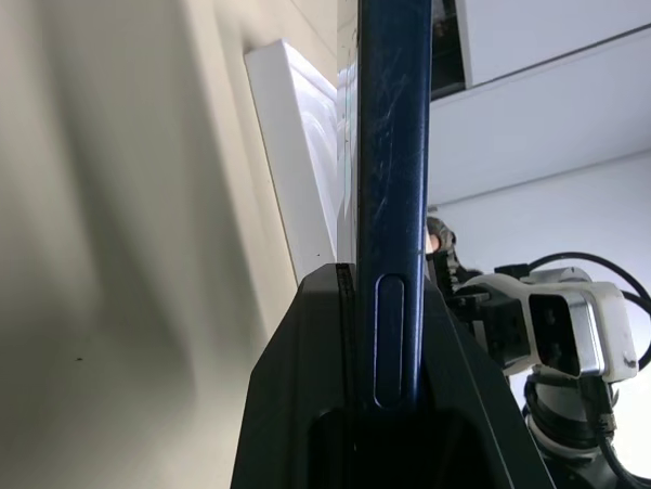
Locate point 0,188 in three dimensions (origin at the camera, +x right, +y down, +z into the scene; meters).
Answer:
(-0.074, -0.013, 0.094)

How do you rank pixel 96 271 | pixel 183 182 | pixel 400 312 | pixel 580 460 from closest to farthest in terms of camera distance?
pixel 400 312 < pixel 96 271 < pixel 183 182 < pixel 580 460

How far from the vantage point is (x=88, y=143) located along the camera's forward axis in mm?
122

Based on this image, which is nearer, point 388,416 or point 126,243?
point 388,416

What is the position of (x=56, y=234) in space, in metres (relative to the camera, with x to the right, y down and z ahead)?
(-0.068, -0.002, 0.105)

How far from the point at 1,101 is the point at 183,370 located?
3.53 inches

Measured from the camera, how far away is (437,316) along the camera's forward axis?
0.074m

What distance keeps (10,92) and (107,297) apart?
0.187 feet

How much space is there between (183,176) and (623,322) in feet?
0.672

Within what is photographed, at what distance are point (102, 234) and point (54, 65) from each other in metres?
0.050

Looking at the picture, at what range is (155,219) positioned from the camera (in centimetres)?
14.1

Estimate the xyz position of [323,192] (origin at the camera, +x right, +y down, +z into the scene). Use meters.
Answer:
(-0.001, -0.035, 0.285)

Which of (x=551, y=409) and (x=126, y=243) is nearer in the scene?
(x=126, y=243)

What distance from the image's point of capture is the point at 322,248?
0.259 metres

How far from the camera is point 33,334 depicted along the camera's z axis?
94mm

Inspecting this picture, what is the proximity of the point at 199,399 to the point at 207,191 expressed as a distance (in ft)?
0.264

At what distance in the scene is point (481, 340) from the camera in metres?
0.241

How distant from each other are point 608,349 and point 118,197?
22.0 cm

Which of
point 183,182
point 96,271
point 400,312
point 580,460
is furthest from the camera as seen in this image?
point 580,460

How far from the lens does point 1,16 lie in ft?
0.349

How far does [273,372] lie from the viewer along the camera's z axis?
65 mm

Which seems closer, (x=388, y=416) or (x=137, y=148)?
(x=388, y=416)

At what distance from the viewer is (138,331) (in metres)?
0.122
